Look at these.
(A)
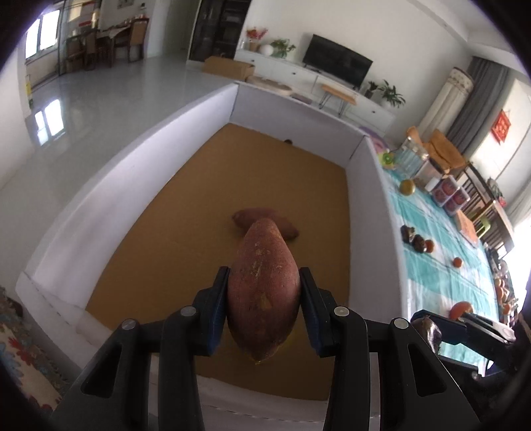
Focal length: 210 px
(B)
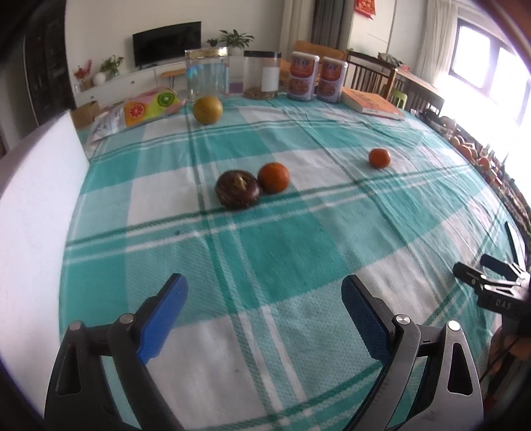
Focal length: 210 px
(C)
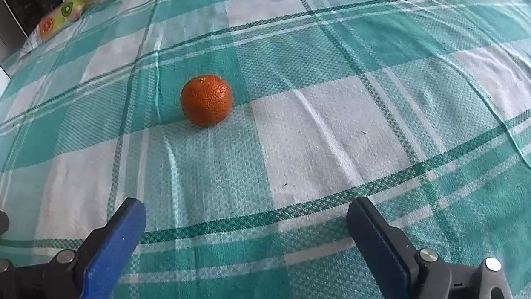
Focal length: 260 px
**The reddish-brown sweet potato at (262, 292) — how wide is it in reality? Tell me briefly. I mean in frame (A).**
Best guess: 34 mm.

